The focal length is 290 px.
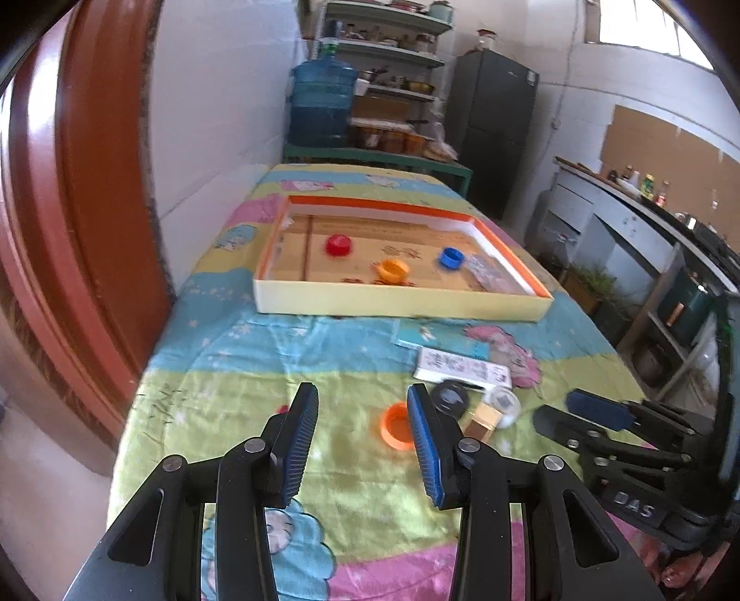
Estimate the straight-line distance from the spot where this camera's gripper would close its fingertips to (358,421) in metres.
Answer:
0.052

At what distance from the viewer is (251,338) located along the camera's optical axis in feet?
0.688

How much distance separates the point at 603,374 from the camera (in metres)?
0.231

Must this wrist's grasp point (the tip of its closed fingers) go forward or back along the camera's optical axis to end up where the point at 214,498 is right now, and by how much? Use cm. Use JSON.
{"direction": "back", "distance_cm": 6.9}

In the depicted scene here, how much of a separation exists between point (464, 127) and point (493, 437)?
224.4 cm

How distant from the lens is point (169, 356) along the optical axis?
18.1 centimetres

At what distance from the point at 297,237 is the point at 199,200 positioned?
128mm

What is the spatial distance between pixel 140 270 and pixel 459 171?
1247 millimetres

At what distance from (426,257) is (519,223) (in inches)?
91.43

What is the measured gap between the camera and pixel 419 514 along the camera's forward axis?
0.421 ft

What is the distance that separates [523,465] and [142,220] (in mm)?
268

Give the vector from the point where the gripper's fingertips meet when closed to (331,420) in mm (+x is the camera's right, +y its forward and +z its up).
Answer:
(-20, 39, -30)

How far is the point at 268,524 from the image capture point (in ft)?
0.370

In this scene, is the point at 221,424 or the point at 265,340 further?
the point at 265,340

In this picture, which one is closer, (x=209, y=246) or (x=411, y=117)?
(x=209, y=246)

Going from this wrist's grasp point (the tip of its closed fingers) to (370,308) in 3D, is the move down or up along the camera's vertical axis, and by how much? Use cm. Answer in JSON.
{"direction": "up", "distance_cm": 4.2}

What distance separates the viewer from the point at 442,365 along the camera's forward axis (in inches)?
8.05

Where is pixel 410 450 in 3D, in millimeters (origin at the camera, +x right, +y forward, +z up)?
(29, 160, -82)

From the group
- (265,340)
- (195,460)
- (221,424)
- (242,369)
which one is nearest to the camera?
(195,460)

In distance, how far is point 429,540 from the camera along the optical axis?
11.7cm

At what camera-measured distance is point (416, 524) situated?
12.4cm

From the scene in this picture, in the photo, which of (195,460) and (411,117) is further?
(411,117)

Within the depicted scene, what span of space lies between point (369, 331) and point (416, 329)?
38 millimetres

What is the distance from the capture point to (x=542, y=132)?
165.7cm

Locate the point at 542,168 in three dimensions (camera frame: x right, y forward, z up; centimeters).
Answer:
(146.8, 177.4, 121.9)

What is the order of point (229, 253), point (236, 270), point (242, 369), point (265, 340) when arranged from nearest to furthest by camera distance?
point (242, 369)
point (265, 340)
point (236, 270)
point (229, 253)

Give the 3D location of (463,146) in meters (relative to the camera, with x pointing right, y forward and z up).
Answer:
(0.751, 1.784, 1.283)
